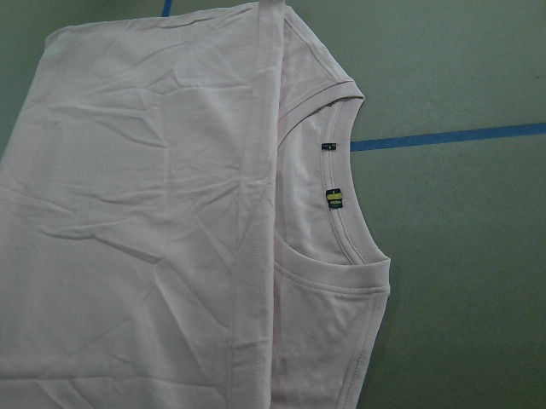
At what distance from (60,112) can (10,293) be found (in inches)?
7.88

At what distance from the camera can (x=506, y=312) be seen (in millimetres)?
253

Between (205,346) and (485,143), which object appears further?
(485,143)

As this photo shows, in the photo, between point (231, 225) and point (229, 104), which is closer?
point (231, 225)

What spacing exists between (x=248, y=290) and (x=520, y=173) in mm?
220

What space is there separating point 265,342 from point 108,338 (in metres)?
0.123

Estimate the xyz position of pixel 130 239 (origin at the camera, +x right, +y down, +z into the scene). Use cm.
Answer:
(-12.2, 3.1, 33.6)

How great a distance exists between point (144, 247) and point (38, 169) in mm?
161

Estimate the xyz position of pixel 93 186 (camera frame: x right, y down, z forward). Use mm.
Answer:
(-171, -16, 373)

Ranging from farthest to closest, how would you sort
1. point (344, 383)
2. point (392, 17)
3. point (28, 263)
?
point (392, 17) > point (28, 263) > point (344, 383)

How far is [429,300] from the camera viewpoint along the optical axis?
266 millimetres

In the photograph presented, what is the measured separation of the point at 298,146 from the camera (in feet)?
1.132

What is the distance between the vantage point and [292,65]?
39.3 centimetres

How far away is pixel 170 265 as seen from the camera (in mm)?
317

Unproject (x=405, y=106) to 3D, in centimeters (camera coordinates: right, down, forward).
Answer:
(11.4, -8.3, 34.2)

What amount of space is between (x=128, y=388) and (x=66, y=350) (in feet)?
0.206

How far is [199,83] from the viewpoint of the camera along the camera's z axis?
0.406 m

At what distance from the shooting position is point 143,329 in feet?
0.975

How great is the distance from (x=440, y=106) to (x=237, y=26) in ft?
0.779

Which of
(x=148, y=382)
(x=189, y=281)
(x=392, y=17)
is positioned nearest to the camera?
(x=148, y=382)

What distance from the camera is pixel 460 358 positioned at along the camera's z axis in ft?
0.809

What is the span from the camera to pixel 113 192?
0.363 meters

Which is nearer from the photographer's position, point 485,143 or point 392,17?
point 485,143
